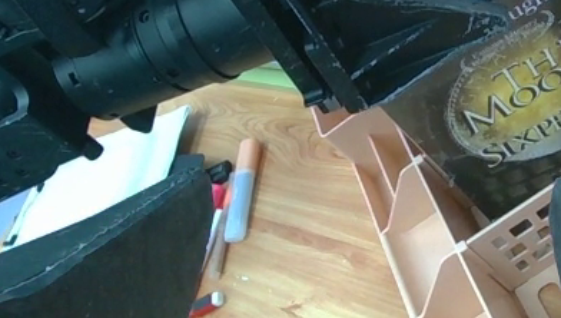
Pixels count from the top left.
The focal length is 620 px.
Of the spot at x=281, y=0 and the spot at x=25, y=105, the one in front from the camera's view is the spot at x=281, y=0.
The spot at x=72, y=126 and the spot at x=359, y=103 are 139 mm apart.
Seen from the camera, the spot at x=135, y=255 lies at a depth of 118 mm.
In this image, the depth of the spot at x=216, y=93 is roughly 825 mm.
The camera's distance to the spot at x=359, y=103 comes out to 281 mm.
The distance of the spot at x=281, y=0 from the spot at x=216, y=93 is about 585 mm.
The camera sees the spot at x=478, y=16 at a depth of 262 mm.
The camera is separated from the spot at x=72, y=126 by 318 mm.
